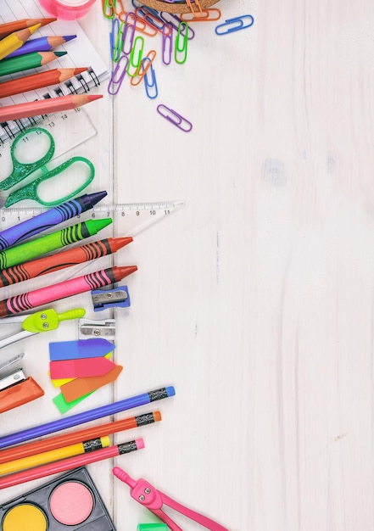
I need the width of the purple paper clip at pixel (126, 31). In centimetres, please.
Answer:
About 0.8 centimetres.
What length does the blue paper clip at pixel (152, 81) have? In centimetres, please.
Answer:
About 2.8 centimetres.
What would the pink sticky note at pixel (80, 367) measure tip to tip? In centimetres, please.
Answer:
About 4.4 centimetres.
Can the hand, opened 1 centimetre, get around the scissors handle at pixel (48, 175)?
Answer:
Nope.
What's the distance from my viewpoint to the blue paper clip at pixel (152, 81)? In centimetres, please.
Answer:
About 80.3 centimetres.
How long is the scissors handle at pixel (48, 175), as best you can tell? In centimetres, please.
Answer:
About 6.3 centimetres.
